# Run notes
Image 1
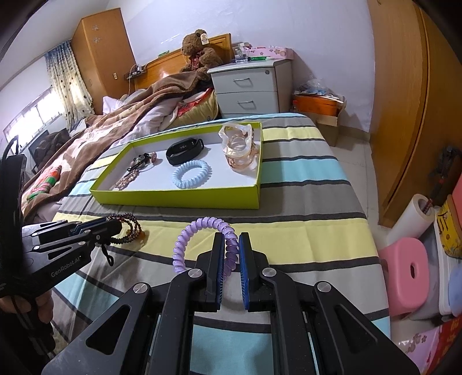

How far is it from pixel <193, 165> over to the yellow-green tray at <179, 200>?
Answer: About 8.0 cm apart.
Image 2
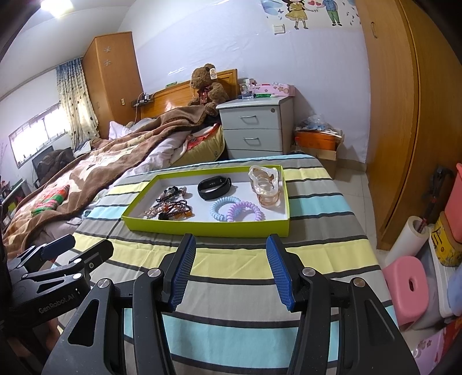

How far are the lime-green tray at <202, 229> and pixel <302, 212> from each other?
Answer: Roughly 15.4 cm in a straight line.
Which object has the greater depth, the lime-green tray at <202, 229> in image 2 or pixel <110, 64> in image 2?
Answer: Pixel <110, 64> in image 2 is further.
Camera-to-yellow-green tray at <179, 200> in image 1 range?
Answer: Looks like 19.7 cm.
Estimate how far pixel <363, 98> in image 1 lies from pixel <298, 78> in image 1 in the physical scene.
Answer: My estimate is 50.9 cm.
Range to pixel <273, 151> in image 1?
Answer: 25.6 cm or so.
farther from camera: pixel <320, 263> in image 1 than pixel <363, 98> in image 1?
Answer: No.
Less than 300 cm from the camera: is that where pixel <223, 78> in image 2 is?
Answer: Yes.
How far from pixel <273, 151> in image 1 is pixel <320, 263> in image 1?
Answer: Somewhere around 17.6 cm.
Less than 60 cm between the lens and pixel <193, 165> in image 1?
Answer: Yes.
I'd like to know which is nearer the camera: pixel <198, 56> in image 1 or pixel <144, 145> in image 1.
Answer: Pixel <144, 145> in image 1 is closest.
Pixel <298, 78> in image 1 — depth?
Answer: It's roughly 102.6 cm from the lens.
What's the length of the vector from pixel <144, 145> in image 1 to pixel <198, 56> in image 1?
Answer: The distance is about 105.0 cm.
